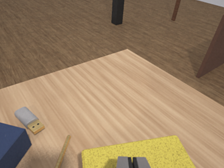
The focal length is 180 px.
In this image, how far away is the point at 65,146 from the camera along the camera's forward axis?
0.548ft

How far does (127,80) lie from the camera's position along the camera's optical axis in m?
0.264

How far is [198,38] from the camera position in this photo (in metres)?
2.360

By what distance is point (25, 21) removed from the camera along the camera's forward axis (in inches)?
98.13

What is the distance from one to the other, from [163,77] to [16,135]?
0.212 meters

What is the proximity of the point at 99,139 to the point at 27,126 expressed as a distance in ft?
0.245

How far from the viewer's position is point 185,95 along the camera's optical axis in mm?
244

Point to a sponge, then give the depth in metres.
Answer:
[160, 159], 0.137 metres

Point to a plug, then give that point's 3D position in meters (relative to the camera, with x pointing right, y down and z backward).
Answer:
[29,120], at (-0.085, 0.038, -0.182)

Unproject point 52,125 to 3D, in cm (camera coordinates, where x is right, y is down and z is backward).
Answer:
(-6.5, 4.5, -19.1)

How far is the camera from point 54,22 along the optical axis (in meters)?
2.519

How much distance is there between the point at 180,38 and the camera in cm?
234.8

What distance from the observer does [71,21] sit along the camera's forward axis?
101.94 inches

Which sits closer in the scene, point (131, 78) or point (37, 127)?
point (37, 127)

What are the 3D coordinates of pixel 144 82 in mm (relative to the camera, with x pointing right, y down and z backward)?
(49, -2, -263)

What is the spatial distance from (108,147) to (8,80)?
153.0 cm

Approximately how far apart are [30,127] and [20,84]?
0.293ft
